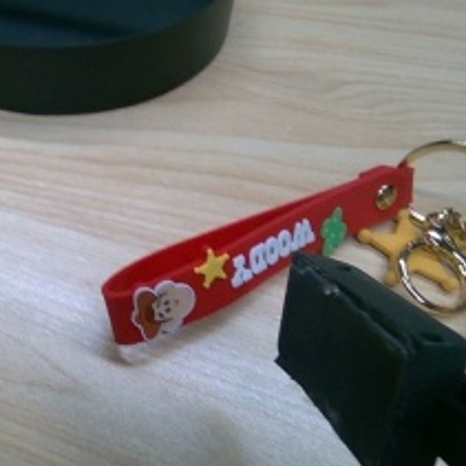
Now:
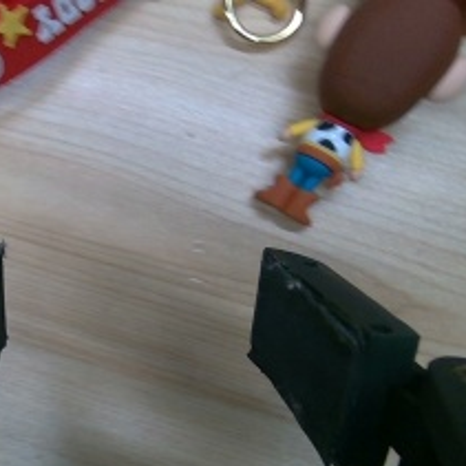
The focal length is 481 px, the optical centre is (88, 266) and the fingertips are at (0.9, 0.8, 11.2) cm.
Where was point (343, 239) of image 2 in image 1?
out of view
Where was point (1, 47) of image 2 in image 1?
[198, 287]
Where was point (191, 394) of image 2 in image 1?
out of view
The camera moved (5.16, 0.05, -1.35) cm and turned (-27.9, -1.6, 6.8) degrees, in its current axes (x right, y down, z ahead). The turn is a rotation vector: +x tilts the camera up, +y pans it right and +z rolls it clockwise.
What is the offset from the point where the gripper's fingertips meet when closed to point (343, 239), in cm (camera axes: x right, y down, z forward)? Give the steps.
Match in image 1: out of view, so can't triangulate
Depth by eye ≈ 12.8 cm
Right of the camera = (x - centre x) · depth / focal length = (343 - 88) · 12.8 / 481 = 6.8 cm
Down from the camera = (y - centre y) · depth / focal length = (239 - 266) · 12.8 / 481 = -0.7 cm
From the fingertips = (right, down, depth) - fingertips = (6.8, -0.7, 12.8) - (0.9, 0.8, 11.2) = (5.9, -1.5, 1.6) cm
Would closing now pinch that exact spot? no
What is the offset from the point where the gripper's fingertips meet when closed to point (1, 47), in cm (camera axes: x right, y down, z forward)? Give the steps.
Match in image 1: (198, 287)
Lens distortion: small
Without the rotation = (198, 287) rotated by (27.9, 1.6, -6.8) degrees = (213, 21)
Disparity in x = 213 - 1 = 212 px
Pixels from centre = 213 - 88 = 125 px
Depth = (focal length · move right - pixels from centre · move ahead) / disparity = (481 · 5.16 - 125 · (-1.35)) / 212 = (2481.96 - (-168.75)) / 212 = 2650.71 / 212 = 12.5 cm
Right of the camera = (x - centre x) · depth / focal length = (1 - 88) · 12.5 / 481 = -2.3 cm
Down from the camera = (y - centre y) · depth / focal length = (47 - 266) · 12.5 / 481 = -5.7 cm
From the fingertips = (right, down, depth) - fingertips = (-2.3, -5.7, 12.5) - (0.9, 0.8, 11.2) = (-3.2, -6.5, 1.3) cm
Would closing now pinch that exact spot? no
